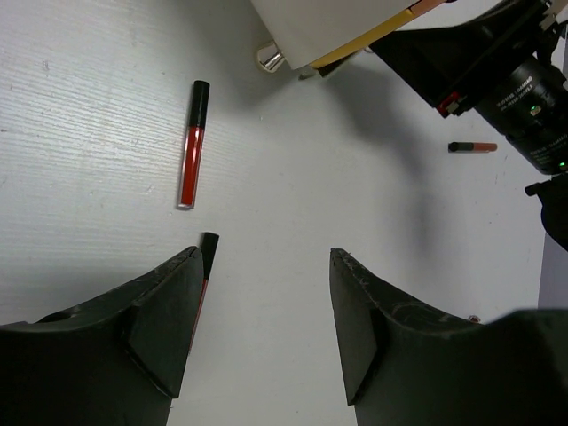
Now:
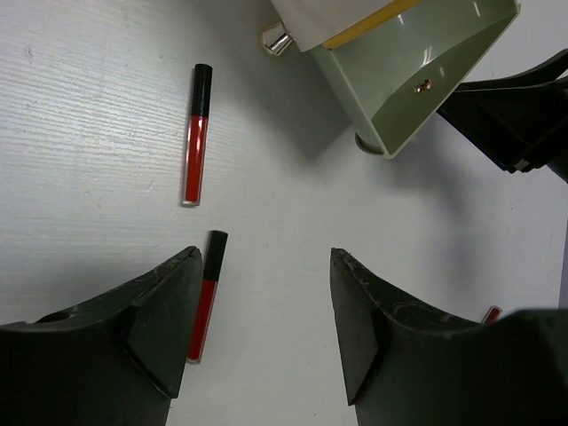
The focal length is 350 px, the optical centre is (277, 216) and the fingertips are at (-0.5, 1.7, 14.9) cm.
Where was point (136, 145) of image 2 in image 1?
[138, 151]
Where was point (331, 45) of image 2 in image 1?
[317, 65]
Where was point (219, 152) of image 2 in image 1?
[214, 160]
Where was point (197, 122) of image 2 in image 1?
[194, 132]
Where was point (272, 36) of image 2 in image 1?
[266, 54]
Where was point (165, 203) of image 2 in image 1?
[162, 206]
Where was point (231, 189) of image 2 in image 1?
[223, 195]
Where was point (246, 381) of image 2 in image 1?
[233, 380]
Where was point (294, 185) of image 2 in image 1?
[282, 193]
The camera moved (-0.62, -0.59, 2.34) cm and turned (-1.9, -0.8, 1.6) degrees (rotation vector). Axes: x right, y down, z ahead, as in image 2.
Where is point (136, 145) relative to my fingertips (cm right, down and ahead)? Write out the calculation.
In image 1: (138, 151)
Lens distortion: small
With the camera's turn undone = (138, 151) rotated by (1.9, 0.8, -1.6) degrees = (141, 143)
Disparity in x = 141 - 136 = 5 px, too small to triangulate
Depth ~ 24.5 cm
Right of the camera = (x - centre x) * depth / focal length = (136 - 277) * 24.5 / 350 = -9.9 cm
Down from the camera = (y - centre y) * depth / focal length = (145 - 216) * 24.5 / 350 = -5.0 cm
From the fingertips = (right, down, depth) - fingertips = (-9.9, -5.0, 24.5) - (-0.5, 1.7, 14.9) = (-9.4, -6.7, 9.6) cm
If I closed now, would that point be between the fingertips? no
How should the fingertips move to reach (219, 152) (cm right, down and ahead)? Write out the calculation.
In image 1: (214, 160)
Lens distortion: small
With the camera's turn undone = (214, 160) rotated by (1.9, 0.8, -1.6) degrees = (217, 150)
Disparity in x = 217 - 219 = -2 px, too small to triangulate
Depth ~ 27.6 cm
Right of the camera = (x - centre x) * depth / focal length = (219 - 277) * 27.6 / 350 = -4.6 cm
Down from the camera = (y - centre y) * depth / focal length = (152 - 216) * 27.6 / 350 = -5.0 cm
From the fingertips = (right, down, depth) - fingertips = (-4.6, -5.0, 27.6) - (-0.5, 1.7, 14.9) = (-4.1, -6.7, 12.7) cm
If I closed now, would that point be between the fingertips? no
